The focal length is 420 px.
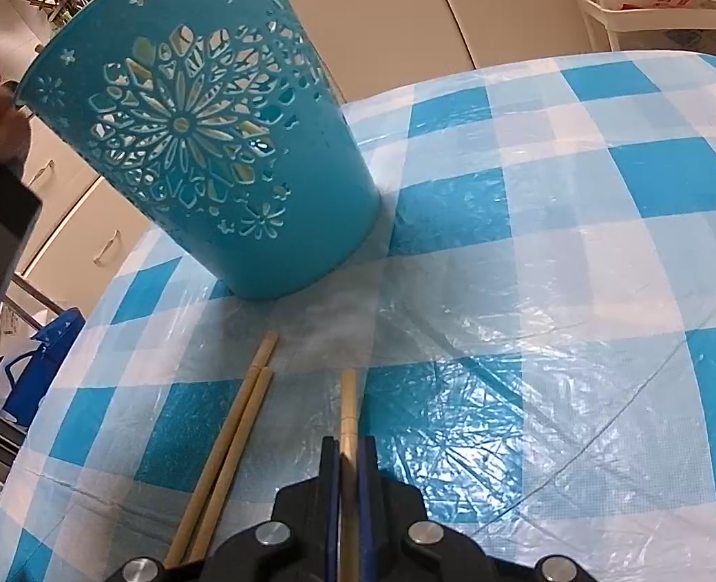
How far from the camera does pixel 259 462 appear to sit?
5.76 inches

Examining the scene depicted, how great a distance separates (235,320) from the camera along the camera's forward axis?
21.2cm

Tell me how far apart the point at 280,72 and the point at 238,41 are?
2.3 centimetres

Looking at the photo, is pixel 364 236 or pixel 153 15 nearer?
pixel 153 15

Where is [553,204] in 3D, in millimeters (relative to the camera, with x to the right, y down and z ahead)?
(84, -40, 167)

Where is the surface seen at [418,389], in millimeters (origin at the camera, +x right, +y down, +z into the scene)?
(20, 33, 138)

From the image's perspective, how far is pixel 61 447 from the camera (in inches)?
8.38

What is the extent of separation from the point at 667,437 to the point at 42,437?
1.161ft

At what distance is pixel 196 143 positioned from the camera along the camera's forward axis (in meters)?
0.143

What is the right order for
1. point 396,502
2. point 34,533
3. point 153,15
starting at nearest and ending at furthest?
point 396,502, point 153,15, point 34,533

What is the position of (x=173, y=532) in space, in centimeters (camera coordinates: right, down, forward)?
(-7.4, 9.4, 13.8)

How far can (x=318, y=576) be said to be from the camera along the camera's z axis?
2.45 inches

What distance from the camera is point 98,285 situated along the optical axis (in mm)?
1133

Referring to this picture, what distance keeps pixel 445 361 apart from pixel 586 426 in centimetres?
5.4

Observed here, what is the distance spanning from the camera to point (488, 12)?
79.1 centimetres

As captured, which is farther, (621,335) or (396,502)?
(621,335)

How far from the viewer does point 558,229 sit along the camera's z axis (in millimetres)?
157

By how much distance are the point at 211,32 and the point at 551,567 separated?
175 millimetres

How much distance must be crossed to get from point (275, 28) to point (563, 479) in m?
0.181

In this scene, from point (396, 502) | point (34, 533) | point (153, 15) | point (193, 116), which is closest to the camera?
point (396, 502)

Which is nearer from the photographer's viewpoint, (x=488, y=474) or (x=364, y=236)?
(x=488, y=474)

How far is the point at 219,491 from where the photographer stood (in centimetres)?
14.2

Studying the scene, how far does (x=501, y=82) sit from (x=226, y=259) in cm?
22.4
